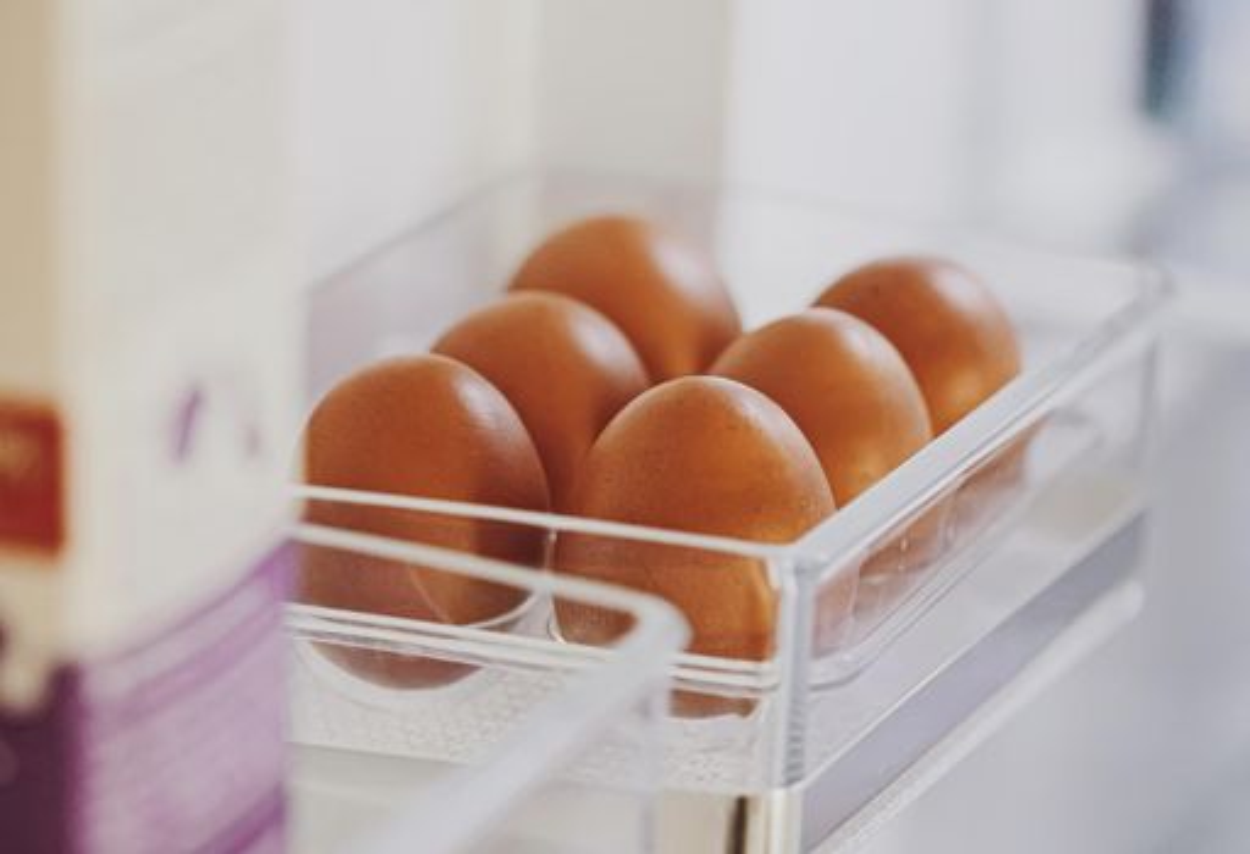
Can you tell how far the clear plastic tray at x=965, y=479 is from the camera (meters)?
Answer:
0.78 m
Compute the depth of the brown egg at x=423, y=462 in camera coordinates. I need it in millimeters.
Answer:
753 mm
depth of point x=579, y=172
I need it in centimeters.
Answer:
97 cm
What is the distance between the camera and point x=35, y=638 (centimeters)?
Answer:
57 cm
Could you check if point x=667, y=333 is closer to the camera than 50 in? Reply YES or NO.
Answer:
YES
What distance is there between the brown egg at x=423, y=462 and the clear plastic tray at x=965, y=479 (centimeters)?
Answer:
10 cm
